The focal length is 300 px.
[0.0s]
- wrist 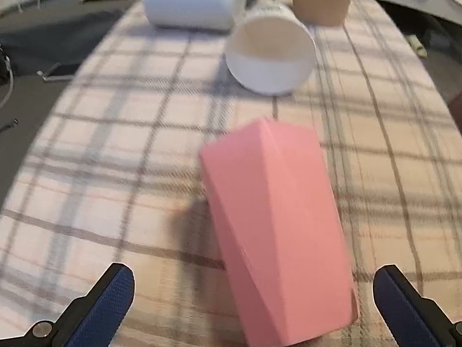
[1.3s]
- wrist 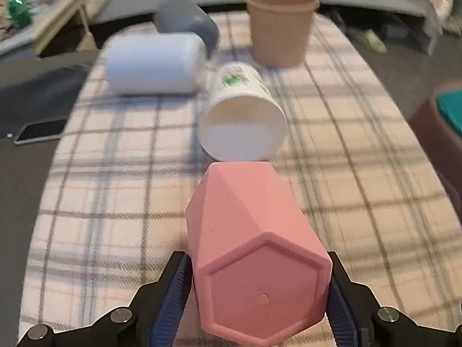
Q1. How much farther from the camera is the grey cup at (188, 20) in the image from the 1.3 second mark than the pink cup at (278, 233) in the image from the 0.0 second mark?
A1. 0.206 m

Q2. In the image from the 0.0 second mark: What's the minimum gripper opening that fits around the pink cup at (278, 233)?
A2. 0.056 m

